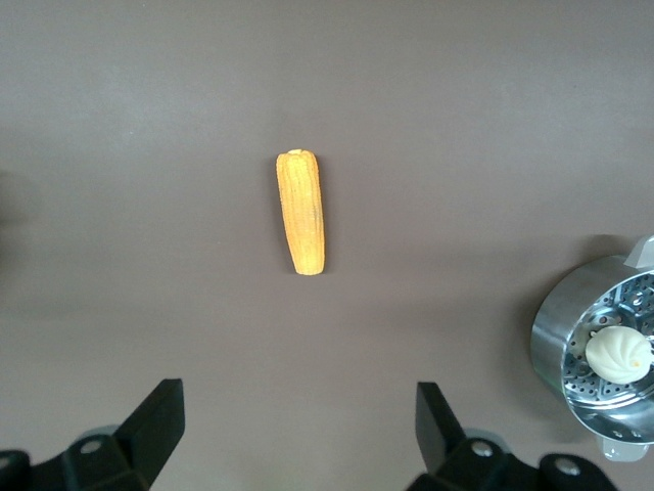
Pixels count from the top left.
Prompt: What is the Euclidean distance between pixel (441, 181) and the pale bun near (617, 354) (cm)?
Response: approx. 32.9 cm

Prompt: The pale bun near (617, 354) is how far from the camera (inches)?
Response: approx. 20.5 in

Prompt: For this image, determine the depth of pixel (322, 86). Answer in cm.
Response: approx. 48.3 cm

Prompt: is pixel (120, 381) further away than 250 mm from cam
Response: yes

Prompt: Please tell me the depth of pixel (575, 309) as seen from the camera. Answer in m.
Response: approx. 0.481 m

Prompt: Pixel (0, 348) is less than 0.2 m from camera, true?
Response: no

